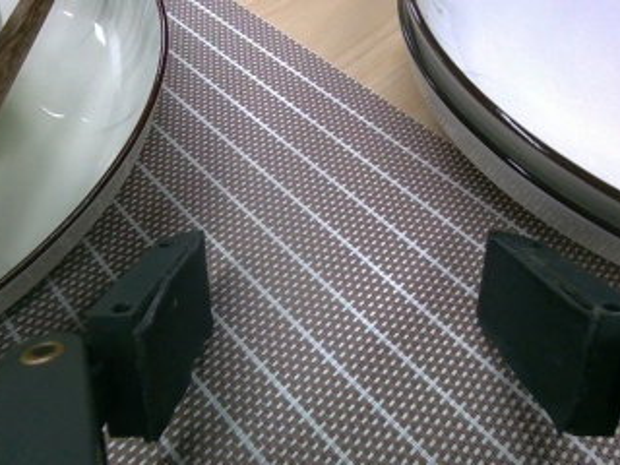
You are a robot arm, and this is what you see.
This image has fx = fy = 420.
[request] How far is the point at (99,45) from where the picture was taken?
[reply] 13.9 centimetres
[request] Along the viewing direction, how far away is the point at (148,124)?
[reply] 10.1 centimetres
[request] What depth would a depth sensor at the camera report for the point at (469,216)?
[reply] 12.2 centimetres
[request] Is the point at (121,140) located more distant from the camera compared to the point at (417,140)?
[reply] no
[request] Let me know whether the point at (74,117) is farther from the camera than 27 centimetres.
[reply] no
